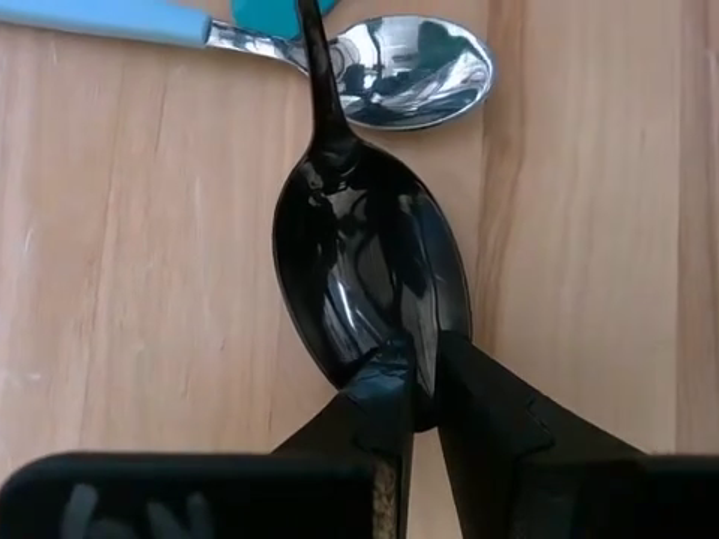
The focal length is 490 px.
Depth check: which is nearer the camera, pixel 560,270 or pixel 578,469? Answer in JSON.
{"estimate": "pixel 578,469"}
Depth check: which is nearer the camera, pixel 0,78 or pixel 310,288? Answer in JSON.
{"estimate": "pixel 310,288"}
Depth check: which is nearer the camera, pixel 87,147 or pixel 412,280? Answer in JSON.
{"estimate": "pixel 412,280"}
Compute the depth of pixel 62,180 in camera coordinates. [inches] Answer in JSON.
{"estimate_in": 4.9}
Taking depth into account, what's the distance between pixel 62,180 and pixel 0,78, in inches? Answer in JSON.
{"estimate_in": 1.3}
I want to know how far pixel 560,270 is from pixel 412,280. [inches] Answer in JSON.
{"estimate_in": 1.4}
